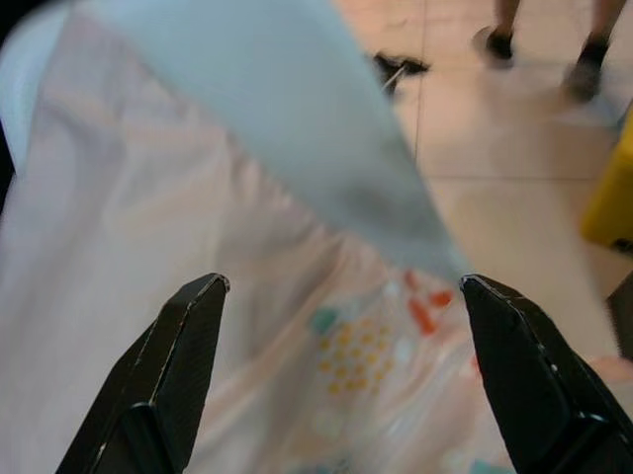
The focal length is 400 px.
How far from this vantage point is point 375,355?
329 millimetres

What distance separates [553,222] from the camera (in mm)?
868

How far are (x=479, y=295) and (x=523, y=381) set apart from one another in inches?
1.01

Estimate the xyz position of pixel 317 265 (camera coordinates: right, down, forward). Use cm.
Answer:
(-0.1, 2.6, 36.5)

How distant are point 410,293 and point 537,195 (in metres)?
0.676

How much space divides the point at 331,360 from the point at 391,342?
0.176ft

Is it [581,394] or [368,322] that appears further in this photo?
[368,322]

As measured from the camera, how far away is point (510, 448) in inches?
3.34

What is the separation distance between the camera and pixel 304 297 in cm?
34.3

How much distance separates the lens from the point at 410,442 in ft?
0.985

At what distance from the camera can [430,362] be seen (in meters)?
0.334

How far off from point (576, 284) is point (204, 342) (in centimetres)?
89.5

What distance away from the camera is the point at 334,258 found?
377mm

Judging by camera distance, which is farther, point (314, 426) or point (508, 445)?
point (314, 426)

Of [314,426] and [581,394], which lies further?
[314,426]

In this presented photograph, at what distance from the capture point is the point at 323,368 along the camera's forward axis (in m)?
0.318

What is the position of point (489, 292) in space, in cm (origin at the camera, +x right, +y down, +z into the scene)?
(4.1, 1.4, 9.7)

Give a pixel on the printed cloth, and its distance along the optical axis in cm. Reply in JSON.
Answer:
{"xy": [346, 355], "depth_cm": 32.5}
